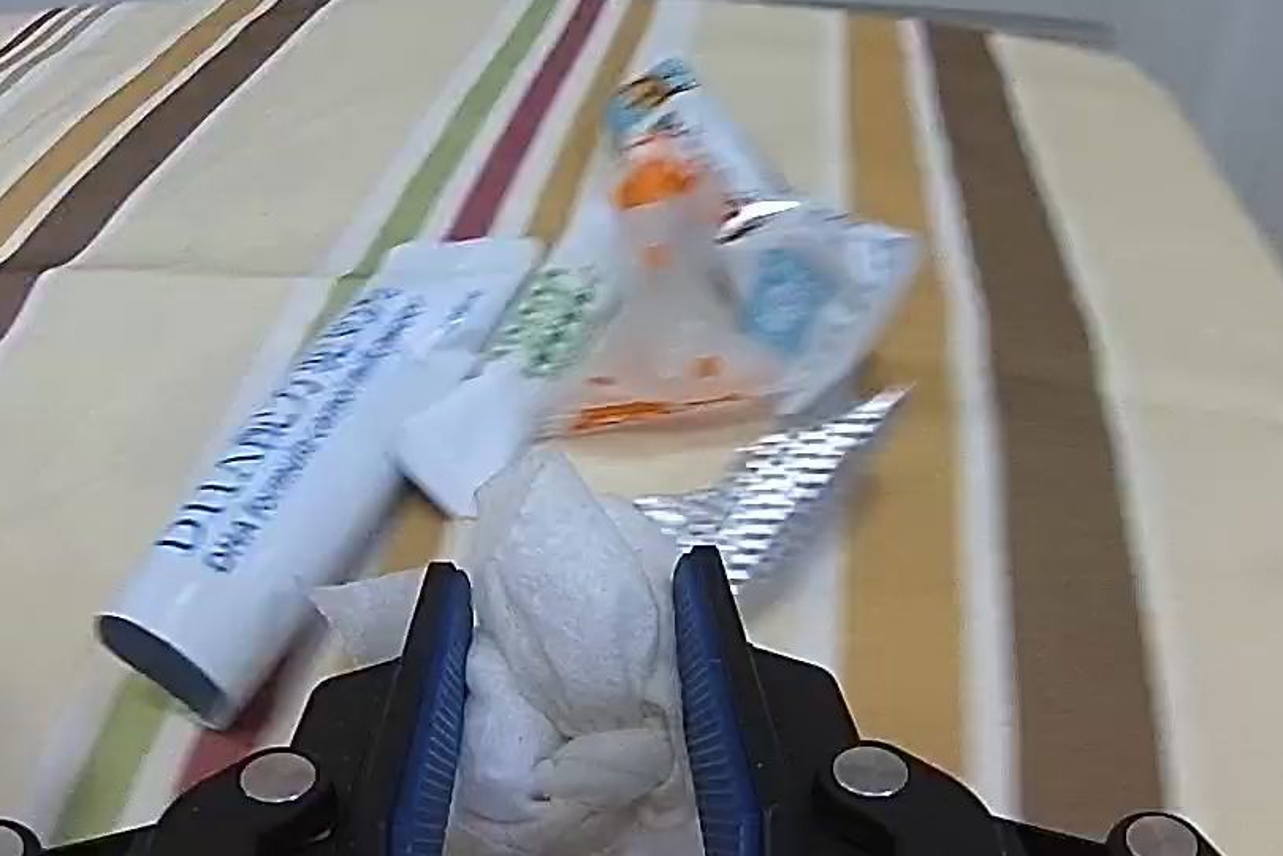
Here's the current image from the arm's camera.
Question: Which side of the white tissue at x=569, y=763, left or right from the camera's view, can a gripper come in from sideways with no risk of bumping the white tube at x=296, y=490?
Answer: Right.

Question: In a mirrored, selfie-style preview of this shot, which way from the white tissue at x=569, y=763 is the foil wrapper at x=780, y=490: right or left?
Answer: Left.

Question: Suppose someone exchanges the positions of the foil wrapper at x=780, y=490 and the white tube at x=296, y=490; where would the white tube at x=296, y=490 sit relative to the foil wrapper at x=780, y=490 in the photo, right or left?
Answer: Right.

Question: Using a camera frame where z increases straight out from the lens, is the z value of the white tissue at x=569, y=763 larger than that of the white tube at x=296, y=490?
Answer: No.

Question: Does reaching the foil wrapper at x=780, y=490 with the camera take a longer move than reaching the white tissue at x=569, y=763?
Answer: Yes.

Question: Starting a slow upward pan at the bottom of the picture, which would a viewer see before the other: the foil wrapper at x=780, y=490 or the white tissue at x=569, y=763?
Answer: The white tissue.

